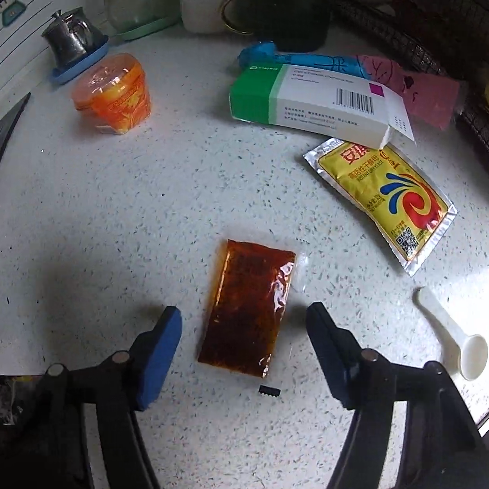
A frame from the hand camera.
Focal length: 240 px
[request] If this photo is mirrored horizontally, which side of the orange cup will the small sauce sachet at [248, 307] be on, right or left?
[reply] left
[request] If this image were shown on a transparent display and viewed from its front, is the small sauce sachet at [248, 307] to the right or left of the yellow packet at [385, 200]?
[reply] left
[request] Would it be wrong to deny that the yellow packet at [385, 200] is to the right of the orange cup, from the camera's perspective?
[reply] yes
[request] If objects were handed over in order from the top of the image to the bottom, which of the orange cup or the yellow packet at [385, 200] would be handed over first?
[reply] the orange cup
